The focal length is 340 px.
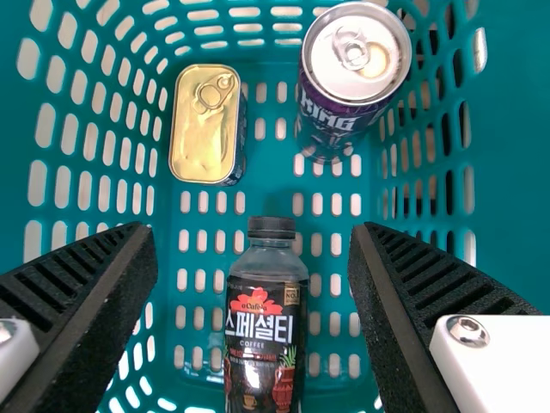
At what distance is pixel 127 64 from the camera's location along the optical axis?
0.261 m

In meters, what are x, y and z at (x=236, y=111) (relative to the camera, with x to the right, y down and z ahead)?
(-0.031, -0.074, 0.276)

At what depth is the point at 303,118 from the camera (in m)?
0.221

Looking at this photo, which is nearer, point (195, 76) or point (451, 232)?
point (451, 232)

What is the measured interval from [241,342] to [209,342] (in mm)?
85

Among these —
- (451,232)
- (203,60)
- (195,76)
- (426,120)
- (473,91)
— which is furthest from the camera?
(203,60)

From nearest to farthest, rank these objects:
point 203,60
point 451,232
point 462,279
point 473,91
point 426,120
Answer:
point 462,279, point 473,91, point 451,232, point 426,120, point 203,60

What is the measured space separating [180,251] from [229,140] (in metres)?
0.121

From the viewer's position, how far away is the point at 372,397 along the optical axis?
0.280 metres

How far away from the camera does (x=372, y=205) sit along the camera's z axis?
306 millimetres

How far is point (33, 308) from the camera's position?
0.245 feet

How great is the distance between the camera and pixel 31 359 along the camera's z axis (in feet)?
0.206

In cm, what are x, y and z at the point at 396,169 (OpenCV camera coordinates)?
(9.5, -2.5, 26.0)

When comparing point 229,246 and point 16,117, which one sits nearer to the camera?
point 16,117

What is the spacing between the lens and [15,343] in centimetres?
6.1

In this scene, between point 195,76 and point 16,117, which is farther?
point 195,76

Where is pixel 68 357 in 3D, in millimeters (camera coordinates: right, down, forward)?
(-41, 31, 65)

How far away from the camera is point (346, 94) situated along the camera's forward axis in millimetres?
168

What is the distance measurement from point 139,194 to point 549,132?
26.6 centimetres

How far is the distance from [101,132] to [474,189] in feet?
0.777

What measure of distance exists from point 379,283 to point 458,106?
0.138m

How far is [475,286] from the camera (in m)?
0.082

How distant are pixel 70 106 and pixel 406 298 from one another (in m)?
0.220
